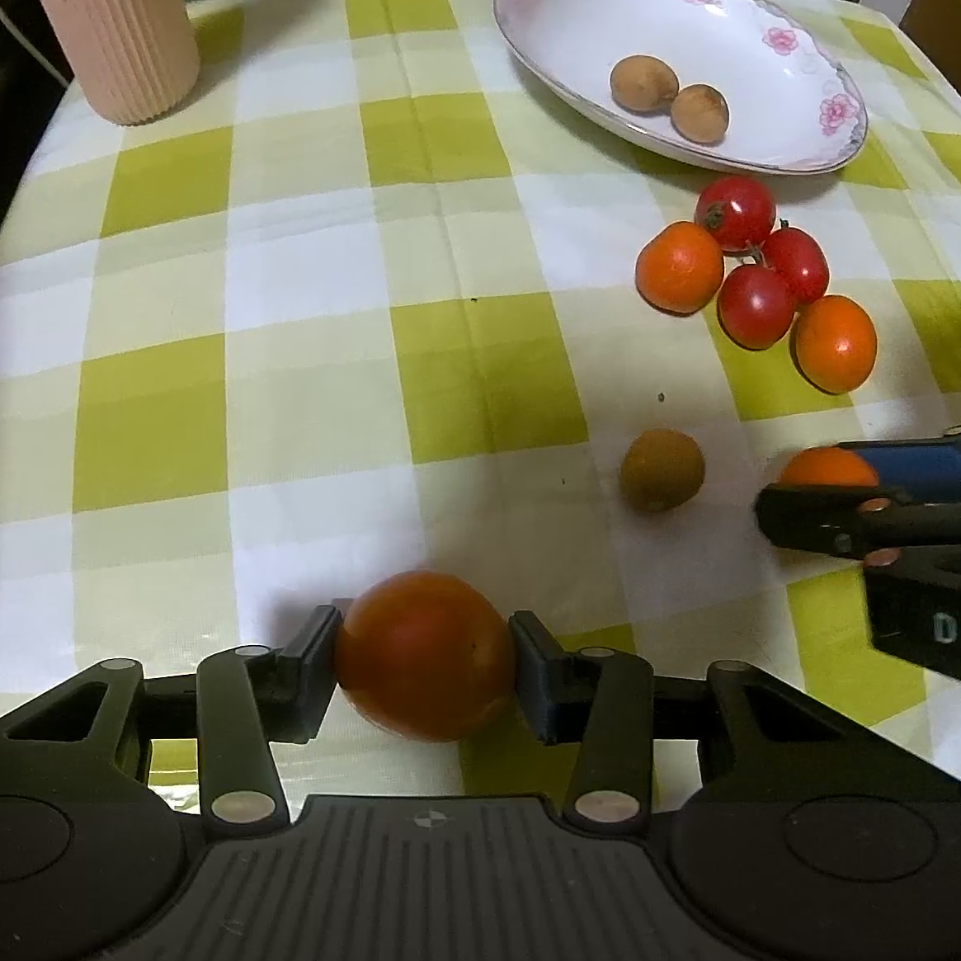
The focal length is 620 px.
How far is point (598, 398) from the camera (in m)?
0.189
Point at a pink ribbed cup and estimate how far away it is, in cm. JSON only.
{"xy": [93, 20], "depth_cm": 16.4}
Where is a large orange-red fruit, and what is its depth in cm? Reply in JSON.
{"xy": [423, 652], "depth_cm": 12.2}
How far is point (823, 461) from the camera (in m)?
0.145
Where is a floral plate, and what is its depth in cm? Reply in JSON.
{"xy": [570, 12], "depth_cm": 23.6}
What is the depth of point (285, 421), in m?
0.185
